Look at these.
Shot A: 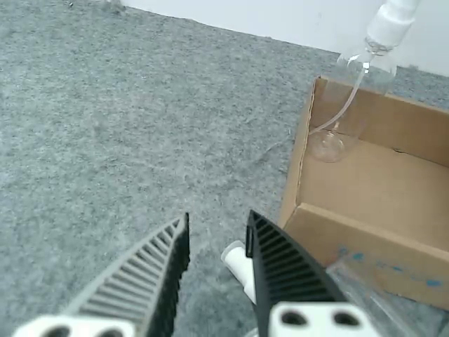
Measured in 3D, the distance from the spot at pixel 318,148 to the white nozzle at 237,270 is 16 centimeters.
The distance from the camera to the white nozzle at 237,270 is 22 centimeters.
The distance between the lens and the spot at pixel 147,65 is 38 centimeters.
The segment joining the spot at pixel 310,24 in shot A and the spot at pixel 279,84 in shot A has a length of 15 centimeters.
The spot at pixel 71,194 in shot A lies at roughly 25 centimeters from the camera.
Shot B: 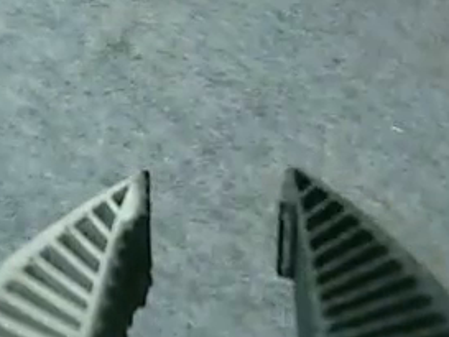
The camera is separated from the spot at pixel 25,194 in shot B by 25 centimeters.
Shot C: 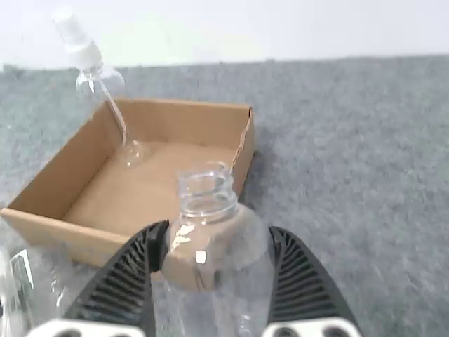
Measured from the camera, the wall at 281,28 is 40 centimeters away.
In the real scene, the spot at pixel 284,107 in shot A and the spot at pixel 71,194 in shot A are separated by 24 centimeters, point to point.
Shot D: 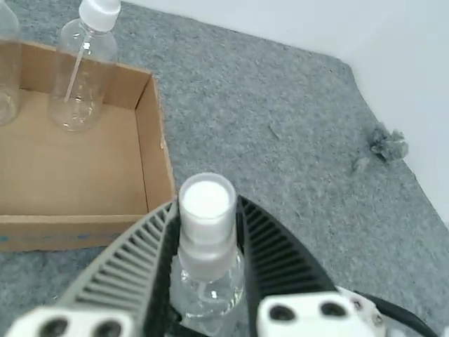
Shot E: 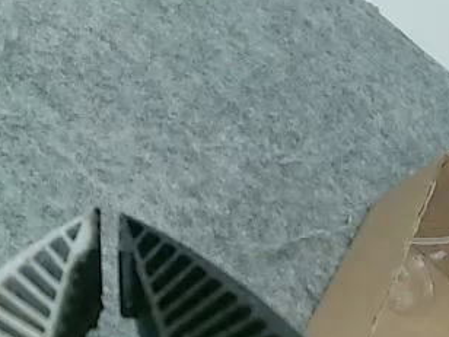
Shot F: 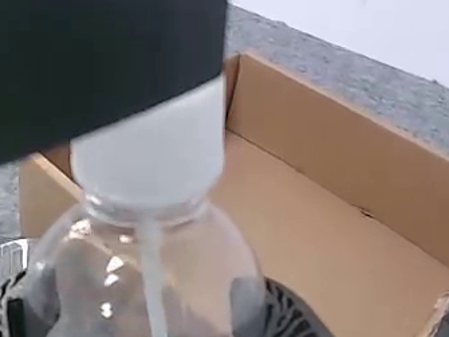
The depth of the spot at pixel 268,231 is 32 centimeters.
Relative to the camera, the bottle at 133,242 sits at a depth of 10 centimeters.
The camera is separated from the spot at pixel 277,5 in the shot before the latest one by 39 centimeters.
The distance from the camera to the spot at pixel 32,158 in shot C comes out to 35 centimeters.
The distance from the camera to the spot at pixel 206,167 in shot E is 29 centimeters.
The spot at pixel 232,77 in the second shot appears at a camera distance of 33 centimeters.
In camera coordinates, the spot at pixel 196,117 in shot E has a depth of 30 centimeters.
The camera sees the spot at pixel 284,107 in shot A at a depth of 36 centimeters.
